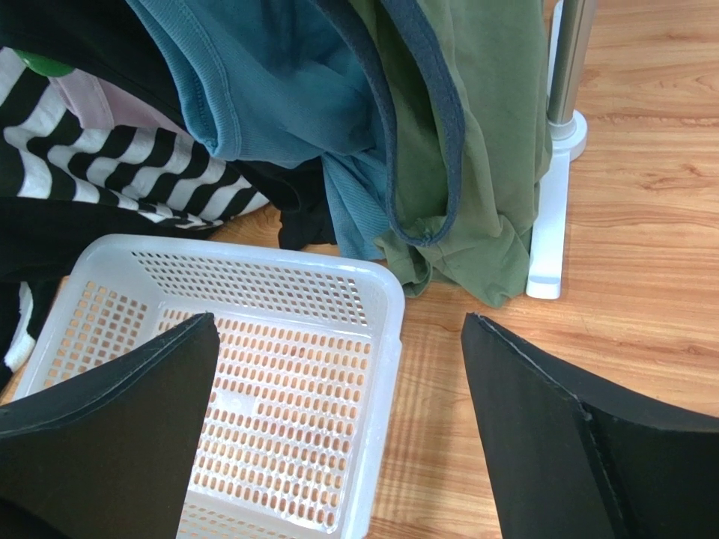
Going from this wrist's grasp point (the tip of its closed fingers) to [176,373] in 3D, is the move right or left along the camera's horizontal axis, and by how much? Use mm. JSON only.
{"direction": "left", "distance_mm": 37}

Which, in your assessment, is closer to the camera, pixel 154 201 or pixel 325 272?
pixel 325 272

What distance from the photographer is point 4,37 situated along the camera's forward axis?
23.3 cm

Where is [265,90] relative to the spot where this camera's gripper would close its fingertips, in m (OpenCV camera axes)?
(-0.053, -0.130, 0.154)

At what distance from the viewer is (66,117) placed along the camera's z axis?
395mm

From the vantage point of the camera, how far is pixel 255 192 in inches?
22.06

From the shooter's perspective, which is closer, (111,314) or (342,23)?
(342,23)

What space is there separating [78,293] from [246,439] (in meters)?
0.23

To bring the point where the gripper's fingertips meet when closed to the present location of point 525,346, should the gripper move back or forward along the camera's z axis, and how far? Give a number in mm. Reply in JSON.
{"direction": "back", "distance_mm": 38}

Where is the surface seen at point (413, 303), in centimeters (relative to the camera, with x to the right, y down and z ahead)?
(5.4, 3.5, 49.5)

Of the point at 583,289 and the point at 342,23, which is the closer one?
the point at 342,23

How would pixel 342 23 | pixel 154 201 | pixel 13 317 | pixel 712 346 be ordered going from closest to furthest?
pixel 342 23, pixel 712 346, pixel 154 201, pixel 13 317

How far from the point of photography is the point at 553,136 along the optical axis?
0.50 m

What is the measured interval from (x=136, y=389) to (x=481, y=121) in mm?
315

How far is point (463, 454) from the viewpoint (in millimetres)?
432

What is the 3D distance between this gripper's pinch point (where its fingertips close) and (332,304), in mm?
320

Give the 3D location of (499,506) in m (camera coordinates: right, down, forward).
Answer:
(0.033, 0.056, 0.116)

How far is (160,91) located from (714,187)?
19.59 inches

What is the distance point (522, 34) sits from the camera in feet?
1.07

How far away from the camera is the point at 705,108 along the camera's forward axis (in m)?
0.51

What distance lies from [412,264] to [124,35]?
0.952 feet

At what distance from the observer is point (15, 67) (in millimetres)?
351

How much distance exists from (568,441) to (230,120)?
0.27m

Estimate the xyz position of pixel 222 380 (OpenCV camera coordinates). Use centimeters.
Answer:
(-14.6, 11.8, 50.8)

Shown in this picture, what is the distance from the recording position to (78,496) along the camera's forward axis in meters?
0.07

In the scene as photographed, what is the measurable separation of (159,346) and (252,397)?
0.40m

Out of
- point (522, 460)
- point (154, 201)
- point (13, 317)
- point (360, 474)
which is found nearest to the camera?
point (522, 460)
